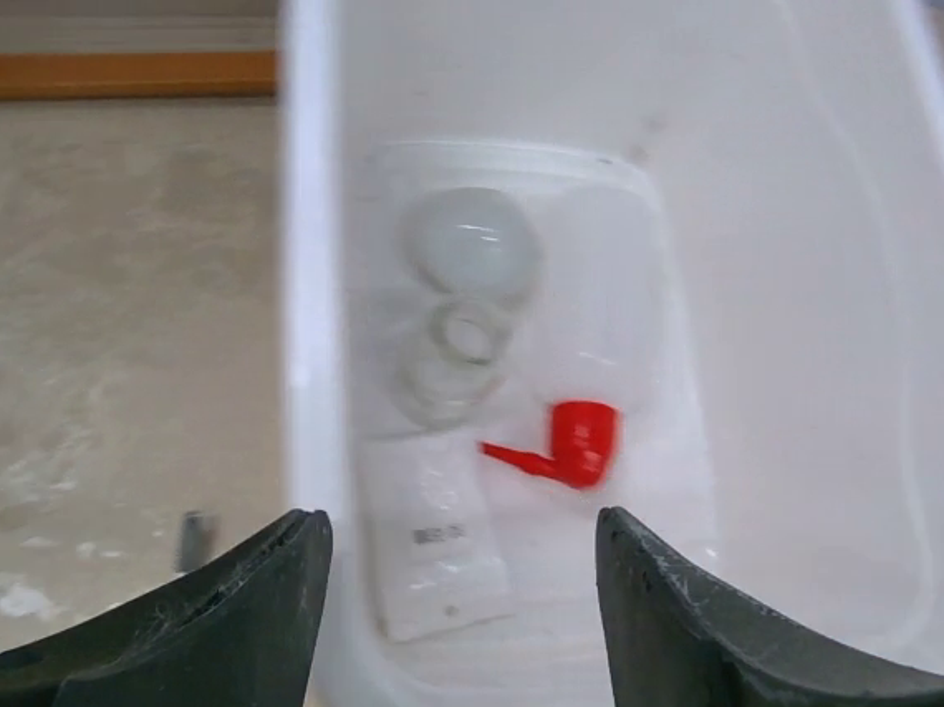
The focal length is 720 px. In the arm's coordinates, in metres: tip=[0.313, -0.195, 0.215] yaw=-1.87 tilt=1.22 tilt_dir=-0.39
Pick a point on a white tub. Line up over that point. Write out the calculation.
White tub: at (883, 509)
Spot straight below the gripper: (384, 604)
Gap right in the image ≈ 0.180 m
Gap up in the image ≈ 0.029 m
Image right, in the arm's axes = (cos(yaw), sin(yaw)) = (cos(-1.87), sin(-1.87)) = (-0.295, -0.956)
Image up, in the arm's axes = (-sin(yaw), cos(yaw)) = (0.956, -0.295)
Move = gap right · image right + gap up · image up = 0.180 · (-0.295, -0.956) + 0.029 · (0.956, -0.295) = (-0.025, -0.181) m
Goal = tip + move = (0.313, -0.195) + (-0.025, -0.181) = (0.288, -0.376) m
Length of the move = √((-0.025)² + (-0.181)²) = 0.183 m
Lined up to begin with (within 0.02 m)? 0.183 ≥ 0.02, so no
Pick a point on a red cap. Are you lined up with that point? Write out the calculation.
Red cap: at (582, 421)
Spot straight below the gripper: (384, 604)
Gap right in the image ≈ 0.082 m
Gap up in the image ≈ 0.079 m
Image right, in the arm's axes = (cos(yaw), sin(yaw)) = (cos(-1.87), sin(-1.87)) = (-0.295, -0.956)
Image up, in the arm's axes = (-sin(yaw), cos(yaw)) = (0.956, -0.295)
Move = gap right · image right + gap up · image up = 0.082 · (-0.295, -0.956) + 0.079 · (0.956, -0.295) = (0.051, -0.102) m
Goal = tip + move = (0.313, -0.195) + (0.051, -0.102) = (0.364, -0.297) m
Length of the move = √(0.051² + (-0.102)²) = 0.114 m
Lined up (within 0.02 m)? 0.114 ≥ 0.02, so no
